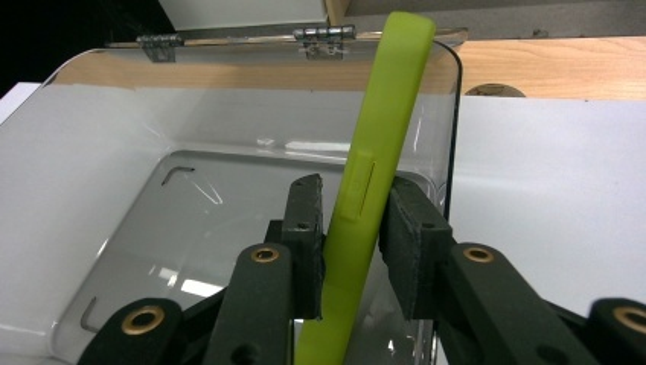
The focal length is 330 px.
Q1. The spot at (79, 189) and the green phone case at (366, 174): which is further from the camera? Answer in a sentence.
A1. The spot at (79, 189) lies farther out.

Q2. need distance the green phone case at (366, 174) to the spot at (604, 119)
I need it in inches. Tell me briefly.
A2. Just about 8.4 inches.

Q3. How far does the spot at (183, 114) sit from the spot at (239, 113), in inches? Answer in a sentence.
A3. They're about 2.0 inches apart.

